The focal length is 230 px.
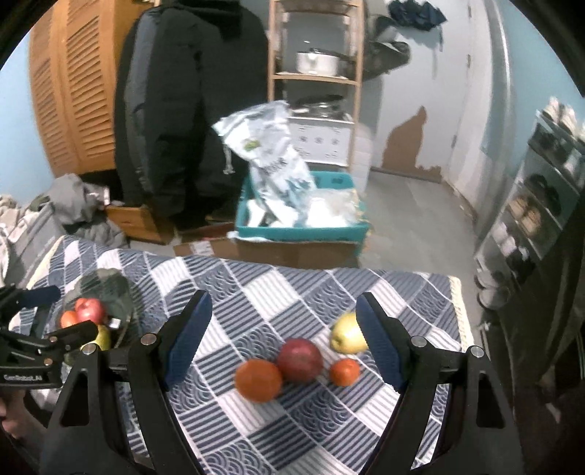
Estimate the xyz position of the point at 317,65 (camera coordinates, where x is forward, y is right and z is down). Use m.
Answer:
(0.591, 0.117, -0.571)

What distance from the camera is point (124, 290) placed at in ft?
1.299

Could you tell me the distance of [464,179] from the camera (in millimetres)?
1255

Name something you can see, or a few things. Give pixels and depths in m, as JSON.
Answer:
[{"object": "red apple", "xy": [300, 359], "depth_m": 0.277}, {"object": "yellow-green apple", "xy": [346, 333], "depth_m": 0.303}, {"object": "wooden shelf", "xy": [314, 78], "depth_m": 0.604}]

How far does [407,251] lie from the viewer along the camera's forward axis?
99.1 cm

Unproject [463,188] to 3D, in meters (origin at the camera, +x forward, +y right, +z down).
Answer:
(1.288, 1.382, -0.366)

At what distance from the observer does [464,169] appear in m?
1.242

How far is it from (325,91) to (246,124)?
0.542m

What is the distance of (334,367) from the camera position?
28.8cm

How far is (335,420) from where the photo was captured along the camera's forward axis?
0.245 meters

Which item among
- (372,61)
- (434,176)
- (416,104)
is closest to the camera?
(372,61)

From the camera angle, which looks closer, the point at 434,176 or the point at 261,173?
the point at 261,173

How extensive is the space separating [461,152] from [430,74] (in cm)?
62.8

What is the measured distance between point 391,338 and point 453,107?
6.075ft

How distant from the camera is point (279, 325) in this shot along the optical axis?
0.370 m

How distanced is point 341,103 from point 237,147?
0.495m

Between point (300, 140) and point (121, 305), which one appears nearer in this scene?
point (121, 305)

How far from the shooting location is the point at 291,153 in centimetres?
65.8
